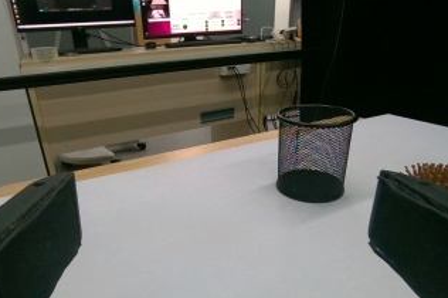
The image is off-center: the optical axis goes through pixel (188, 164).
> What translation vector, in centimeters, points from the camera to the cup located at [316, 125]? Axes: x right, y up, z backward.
[13.4, 4.0, -32.1]
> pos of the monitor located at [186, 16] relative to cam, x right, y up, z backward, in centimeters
[-1.6, 84.1, -174.3]
